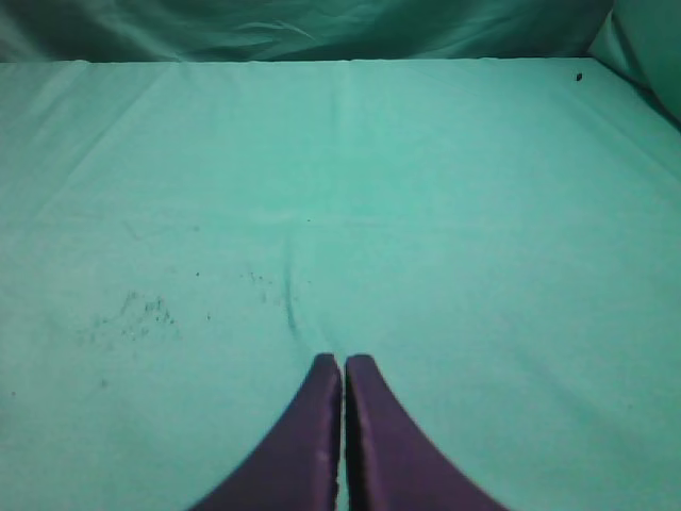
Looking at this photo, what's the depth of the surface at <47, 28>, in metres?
0.713 m
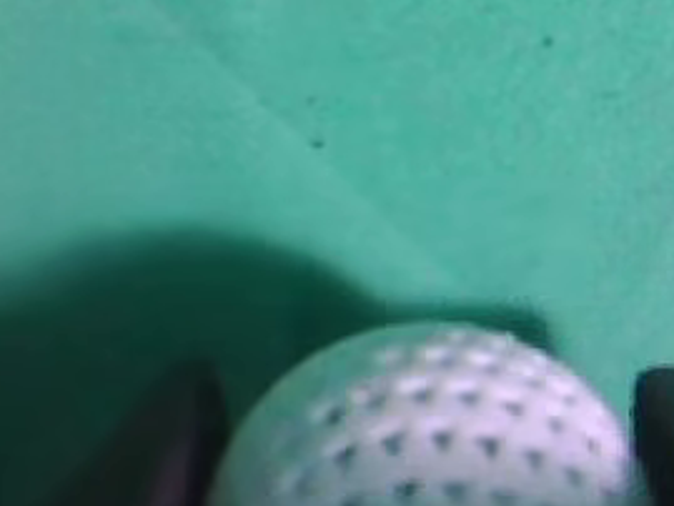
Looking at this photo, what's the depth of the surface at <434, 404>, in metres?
0.107 m
